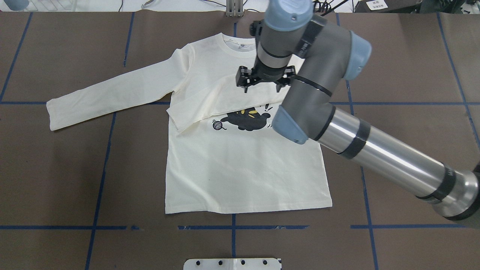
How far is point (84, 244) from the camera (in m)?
0.734
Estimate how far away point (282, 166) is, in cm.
81.9
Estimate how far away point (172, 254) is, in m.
0.731
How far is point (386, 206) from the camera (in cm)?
78.7
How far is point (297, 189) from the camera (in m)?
0.795
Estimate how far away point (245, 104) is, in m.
0.892
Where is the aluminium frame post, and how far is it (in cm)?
(234, 8), 99.1 cm
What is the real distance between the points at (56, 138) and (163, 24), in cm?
56.1
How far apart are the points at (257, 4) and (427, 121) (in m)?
0.839
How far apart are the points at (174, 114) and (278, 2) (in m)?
0.549
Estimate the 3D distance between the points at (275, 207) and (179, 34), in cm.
72.1
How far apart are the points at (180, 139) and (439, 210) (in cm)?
67.9
